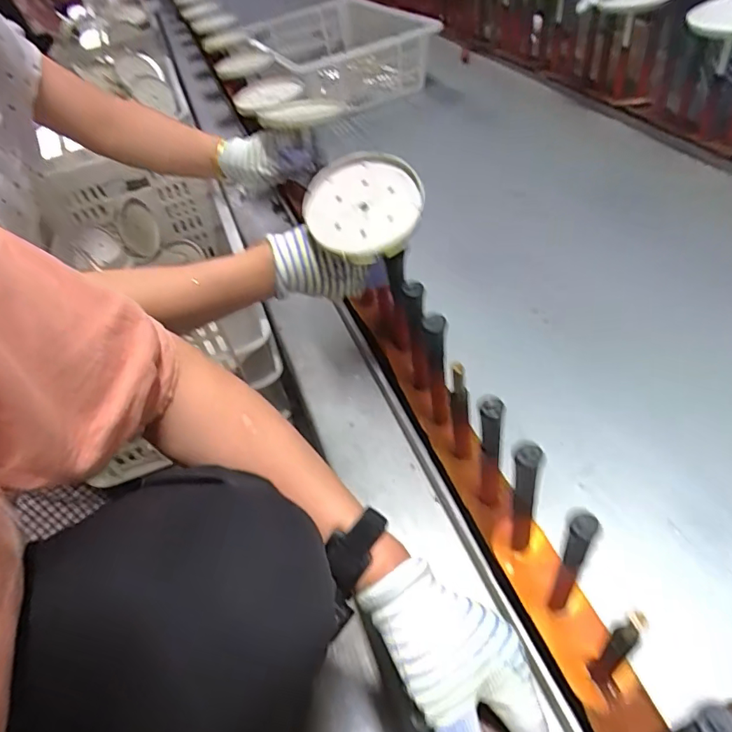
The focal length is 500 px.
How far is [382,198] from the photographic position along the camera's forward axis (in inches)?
18.38

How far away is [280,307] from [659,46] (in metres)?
0.95

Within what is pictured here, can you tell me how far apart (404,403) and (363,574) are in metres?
0.23

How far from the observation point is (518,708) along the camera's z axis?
0.32 m

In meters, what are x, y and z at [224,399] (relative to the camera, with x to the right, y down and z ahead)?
(-0.101, 0.024, 0.356)

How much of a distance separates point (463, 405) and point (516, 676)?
7.95 inches

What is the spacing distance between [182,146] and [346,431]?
1.577 feet

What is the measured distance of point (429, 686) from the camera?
12.63 inches

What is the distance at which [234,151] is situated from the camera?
678 millimetres

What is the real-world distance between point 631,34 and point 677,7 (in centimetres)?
8.9

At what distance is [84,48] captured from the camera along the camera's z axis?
154.8cm

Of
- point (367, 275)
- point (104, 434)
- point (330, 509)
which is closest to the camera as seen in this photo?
point (104, 434)

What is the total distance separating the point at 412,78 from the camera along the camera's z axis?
1.10m

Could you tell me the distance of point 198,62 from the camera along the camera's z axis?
1.64 metres

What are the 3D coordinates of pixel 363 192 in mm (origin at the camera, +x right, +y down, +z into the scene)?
(-2, -169, 485)

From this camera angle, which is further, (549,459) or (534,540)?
(549,459)

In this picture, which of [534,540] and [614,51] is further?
[614,51]

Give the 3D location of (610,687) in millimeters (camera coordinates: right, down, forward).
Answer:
(171, 226, 349)

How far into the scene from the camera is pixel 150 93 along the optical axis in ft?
4.02

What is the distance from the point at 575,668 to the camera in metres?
0.36

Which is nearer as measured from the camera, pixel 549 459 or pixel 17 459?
pixel 17 459

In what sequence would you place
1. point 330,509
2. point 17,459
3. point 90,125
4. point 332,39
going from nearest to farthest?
point 17,459, point 330,509, point 90,125, point 332,39

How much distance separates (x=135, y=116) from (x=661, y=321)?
2.893ft
